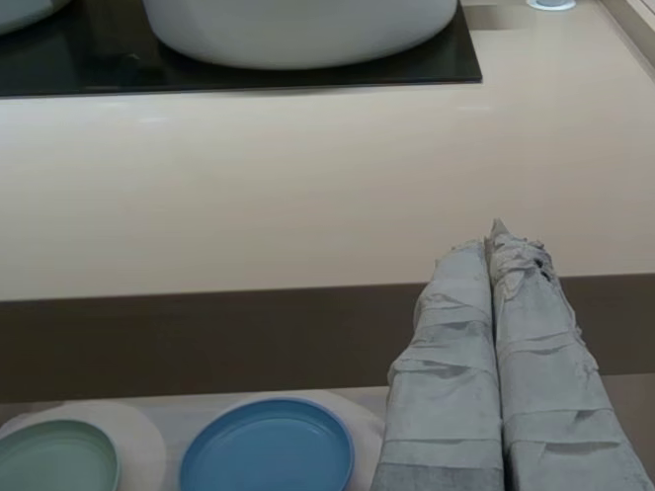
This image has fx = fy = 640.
The camera is separated from the point at (54, 295) by 15.2 in.
The camera is separated from the point at (83, 261) by 16.1 in.
The camera is separated from the point at (588, 141) by 18.2 in.
The camera is separated from the point at (327, 361) by 15.7 in.
The camera is separated from the point at (315, 378) by 16.3 in.
The camera is separated from the point at (95, 336) by 15.5 in.
Measured from the camera, the point at (545, 234) is 15.1 in away.
Between the point at (327, 361) and the point at (83, 261), the distance is 6.2 in.
